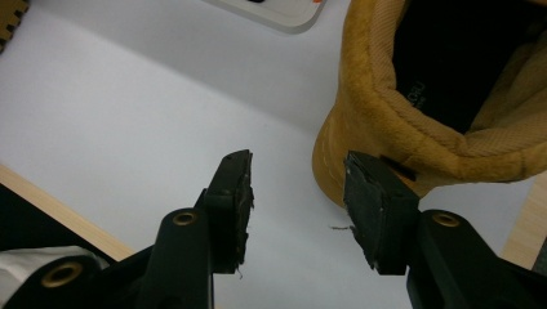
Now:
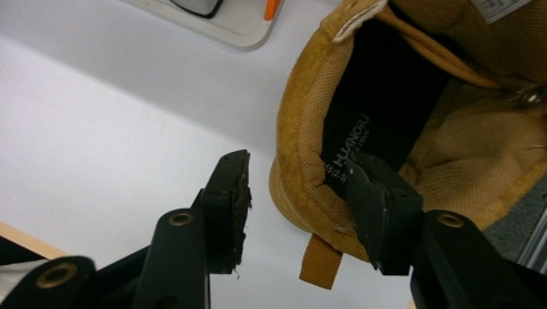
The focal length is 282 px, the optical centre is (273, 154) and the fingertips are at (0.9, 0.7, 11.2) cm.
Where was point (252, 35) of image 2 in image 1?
[300, 16]
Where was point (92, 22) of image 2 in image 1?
[152, 9]
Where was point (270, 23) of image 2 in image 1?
[318, 6]
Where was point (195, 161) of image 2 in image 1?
[234, 138]
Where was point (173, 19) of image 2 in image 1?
[225, 4]
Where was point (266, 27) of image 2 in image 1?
[314, 10]
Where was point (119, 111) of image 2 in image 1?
[166, 89]
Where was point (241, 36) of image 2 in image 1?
[290, 17]
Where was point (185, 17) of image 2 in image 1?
[236, 1]
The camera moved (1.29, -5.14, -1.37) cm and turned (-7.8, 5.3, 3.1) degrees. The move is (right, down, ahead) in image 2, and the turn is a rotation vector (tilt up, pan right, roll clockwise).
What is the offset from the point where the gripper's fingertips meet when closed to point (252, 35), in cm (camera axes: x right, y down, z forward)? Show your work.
In image 1: (300, 16)
Lens distortion: small
Corrected for the turn = (300, 16) rotated by (7.8, -5.3, -3.1) degrees = (266, -35)
Disparity in y = -35 - 35 = -70 px
Pixels from centre = -35 - 154 = -189 px
Depth = (focal length × move down - pixels from centre × move ahead) / disparity = (282 × (-5.14) - (-189) × (-1.37)) / (-70) = (-1449.48 - 258.93) / (-70) = -1708.41 / (-70) = 24.4 cm
Right of the camera = (x - centre x) × depth / focal length = (252 - 273) × 24.4 / 282 = -1.8 cm
Down from the camera = (y - centre y) × depth / focal length = (35 - 154) × 24.4 / 282 = -10.3 cm
From the fingertips = (right, down, depth) - fingertips = (-1.8, -10.3, 24.4) - (0.9, 0.7, 11.2) = (-2.7, -11.0, 13.2) cm
Would the fingertips close on that exact spot? no
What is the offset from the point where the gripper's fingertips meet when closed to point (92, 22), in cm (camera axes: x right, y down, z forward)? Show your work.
In image 1: (152, 9)
Lens distortion: small
Corrected for the turn = (152, 9) rotated by (7.8, -5.3, -3.1) degrees = (97, -44)
Disparity in y = -44 - 22 = -66 px
Pixels from centre = -44 - 154 = -198 px
Depth = (focal length × move down - pixels from centre × move ahead) / disparity = (282 × (-5.14) - (-198) × (-1.37)) / (-66) = (-1449.48 - 271.26) / (-66) = -1720.74 / (-66) = 26.1 cm
Right of the camera ≈ -17.0 cm
Down from the camera ≈ -12.4 cm
From the fingertips = (right, down, depth) - fingertips = (-17.0, -12.4, 26.1) - (0.9, 0.7, 11.2) = (-17.9, -13.1, 14.9) cm
Would the fingertips close on that exact spot? no
